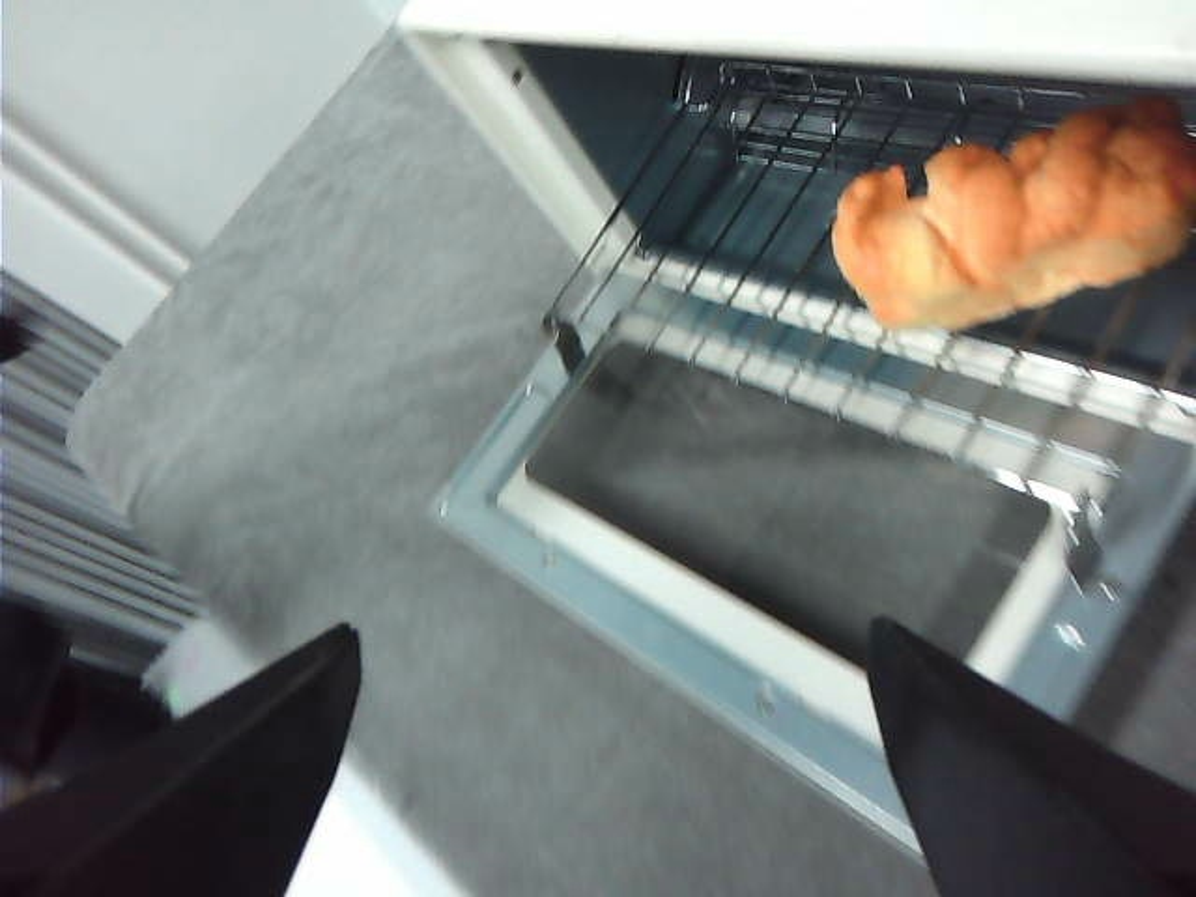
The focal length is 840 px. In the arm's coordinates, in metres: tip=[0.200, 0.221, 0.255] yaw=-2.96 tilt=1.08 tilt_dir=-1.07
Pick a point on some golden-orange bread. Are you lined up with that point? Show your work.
Golden-orange bread: pixel (1090, 200)
Where the gripper would land if lowered vertically: (953, 886)
Offset right in the image ≈ 0.099 m
Offset up in the image ≈ 0.156 m
Image right, in the arm's axes = (cos(yaw), sin(yaw)) = (cos(-2.96), sin(-2.96)) = (-0.984, -0.181)
Image up, in the arm's axes = (-sin(yaw), cos(yaw)) = (0.181, -0.984)
Move = offset right × image right + offset up × image up = 0.099 × (-0.984, -0.181) + 0.156 × (0.181, -0.984) = (-0.069, -0.171) m
Goal = tip + move = (0.200, 0.221) + (-0.069, -0.171) = (0.131, 0.050) m
Length of the move = √((-0.069)² + (-0.171)²) = 0.184 m
Lined up (within 0.02 m)? 0.184 ≥ 0.02, so no
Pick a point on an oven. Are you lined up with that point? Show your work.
Oven: pixel (733, 471)
Where the gripper would land if lowered vertically: (953, 886)
Offset right in the image ≈ -0.059 m
Offset up in the image ≈ 0.180 m
Image right, in the arm's axes = (cos(yaw), sin(yaw)) = (cos(-2.96), sin(-2.96)) = (-0.984, -0.181)
Image up, in the arm's axes = (-sin(yaw), cos(yaw)) = (0.181, -0.984)
Move = offset right × image right + offset up × image up = -0.059 × (-0.984, -0.181) + 0.180 × (0.181, -0.984) = (0.091, -0.166) m
Goal = tip + move = (0.200, 0.221) + (0.091, -0.166) = (0.291, 0.055) m
Length of the move = √(0.091² + (-0.166)²) = 0.189 m
Lined up (within 0.02 m)? 0.189 ≥ 0.02, so no
